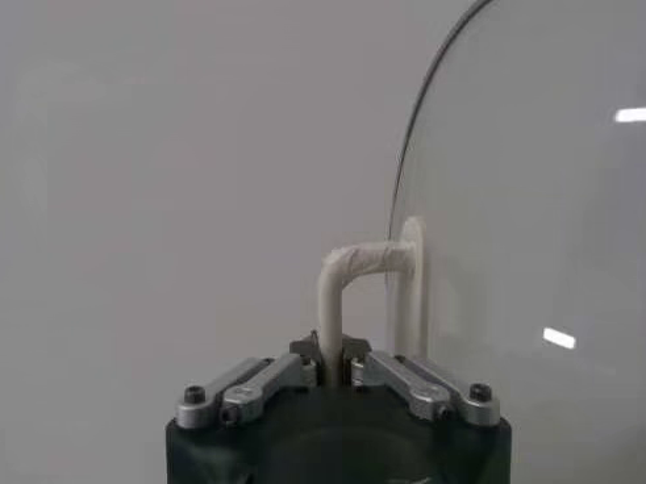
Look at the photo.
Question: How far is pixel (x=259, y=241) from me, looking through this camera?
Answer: ~48.5 centimeters.

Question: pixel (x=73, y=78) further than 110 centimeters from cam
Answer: No.

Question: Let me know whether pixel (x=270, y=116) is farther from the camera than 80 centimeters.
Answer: No.

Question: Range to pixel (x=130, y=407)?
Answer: ~50.2 centimeters.

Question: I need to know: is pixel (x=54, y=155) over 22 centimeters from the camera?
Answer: Yes.

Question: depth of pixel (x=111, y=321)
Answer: ~49.6 centimeters.

